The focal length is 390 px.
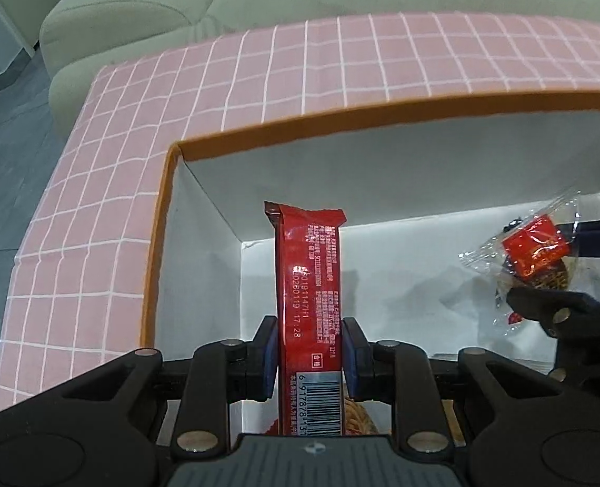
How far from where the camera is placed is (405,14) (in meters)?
0.401

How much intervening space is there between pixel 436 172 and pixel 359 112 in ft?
0.233

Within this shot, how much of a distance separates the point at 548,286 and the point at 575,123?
0.106 m

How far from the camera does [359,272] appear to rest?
0.261 metres

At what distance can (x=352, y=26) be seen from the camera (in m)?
0.400

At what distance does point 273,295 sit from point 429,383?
19.1 cm

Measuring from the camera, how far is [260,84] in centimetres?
37.1

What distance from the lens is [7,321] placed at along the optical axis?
30.8 centimetres

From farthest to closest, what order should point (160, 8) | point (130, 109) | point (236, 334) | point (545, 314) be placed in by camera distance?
point (160, 8)
point (130, 109)
point (236, 334)
point (545, 314)

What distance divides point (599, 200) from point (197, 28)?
0.543 metres

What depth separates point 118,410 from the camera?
0.068m

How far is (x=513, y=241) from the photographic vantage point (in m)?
0.160

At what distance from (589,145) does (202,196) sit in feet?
0.802

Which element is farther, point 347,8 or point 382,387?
point 347,8

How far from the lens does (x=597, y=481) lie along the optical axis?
4.0 cm

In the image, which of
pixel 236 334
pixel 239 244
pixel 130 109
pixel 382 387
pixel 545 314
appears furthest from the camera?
pixel 130 109

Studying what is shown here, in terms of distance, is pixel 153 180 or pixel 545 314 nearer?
pixel 545 314

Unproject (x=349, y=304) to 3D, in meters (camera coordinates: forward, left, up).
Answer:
(0.252, -0.032, -0.040)

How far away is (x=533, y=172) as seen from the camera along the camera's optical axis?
221 mm

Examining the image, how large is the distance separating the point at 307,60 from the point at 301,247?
299 mm

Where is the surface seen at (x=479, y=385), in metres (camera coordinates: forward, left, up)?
(0.076, -0.039, -0.032)

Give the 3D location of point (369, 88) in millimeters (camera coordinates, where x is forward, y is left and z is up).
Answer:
(337, -63, 142)

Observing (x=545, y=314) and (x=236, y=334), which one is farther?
(x=236, y=334)
